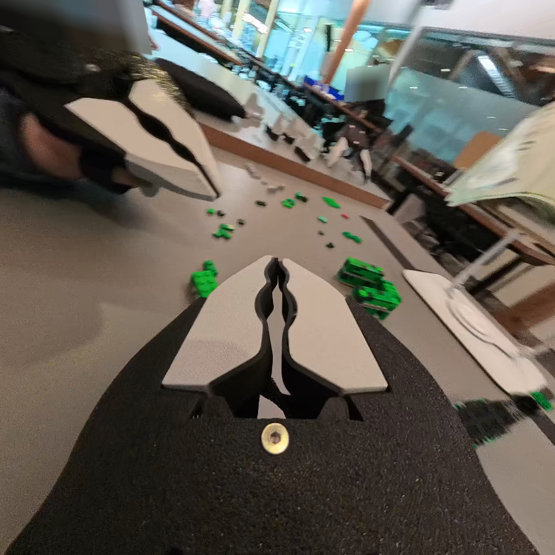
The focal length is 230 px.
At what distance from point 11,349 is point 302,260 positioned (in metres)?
0.257

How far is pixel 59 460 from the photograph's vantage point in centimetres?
10.2

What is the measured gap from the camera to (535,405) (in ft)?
0.658

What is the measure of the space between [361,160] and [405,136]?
3.356 m

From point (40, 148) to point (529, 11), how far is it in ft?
17.899

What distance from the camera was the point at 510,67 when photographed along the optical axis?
10.289 ft

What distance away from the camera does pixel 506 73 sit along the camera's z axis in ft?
10.421

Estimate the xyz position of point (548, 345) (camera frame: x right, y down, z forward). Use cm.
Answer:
(38.1, 9.6, 32.8)

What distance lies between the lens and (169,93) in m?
0.166

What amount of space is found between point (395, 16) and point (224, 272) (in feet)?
23.747

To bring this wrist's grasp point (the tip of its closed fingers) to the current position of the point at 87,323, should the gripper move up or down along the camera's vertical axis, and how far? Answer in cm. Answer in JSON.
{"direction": "down", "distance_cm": 3.8}

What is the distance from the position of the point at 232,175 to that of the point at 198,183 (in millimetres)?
264

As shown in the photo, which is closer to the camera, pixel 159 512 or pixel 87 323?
pixel 159 512

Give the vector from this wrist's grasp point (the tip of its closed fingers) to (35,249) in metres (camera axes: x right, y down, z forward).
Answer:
(-0.168, -0.010, 0.018)

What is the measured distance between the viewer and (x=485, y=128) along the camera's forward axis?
3323mm

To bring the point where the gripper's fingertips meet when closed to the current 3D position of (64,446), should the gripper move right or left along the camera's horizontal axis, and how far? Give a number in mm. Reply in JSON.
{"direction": "left", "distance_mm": 97}

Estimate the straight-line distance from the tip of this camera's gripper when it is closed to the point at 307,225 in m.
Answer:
0.260

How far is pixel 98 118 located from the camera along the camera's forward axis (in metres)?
0.139

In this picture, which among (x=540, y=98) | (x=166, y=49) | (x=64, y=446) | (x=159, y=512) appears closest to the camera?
(x=159, y=512)

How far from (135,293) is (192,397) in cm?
14.0

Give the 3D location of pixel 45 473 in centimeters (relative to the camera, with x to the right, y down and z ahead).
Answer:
(-9.8, 8.3, 9.8)

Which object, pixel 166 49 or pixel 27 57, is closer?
pixel 27 57

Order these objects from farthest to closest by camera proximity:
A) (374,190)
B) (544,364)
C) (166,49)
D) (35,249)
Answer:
(544,364) → (166,49) → (374,190) → (35,249)

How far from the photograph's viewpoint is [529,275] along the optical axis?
2739 millimetres

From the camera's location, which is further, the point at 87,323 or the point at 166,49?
the point at 166,49

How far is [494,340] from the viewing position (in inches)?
14.64

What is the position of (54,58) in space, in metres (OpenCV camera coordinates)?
(-0.130, -0.127, 0.135)
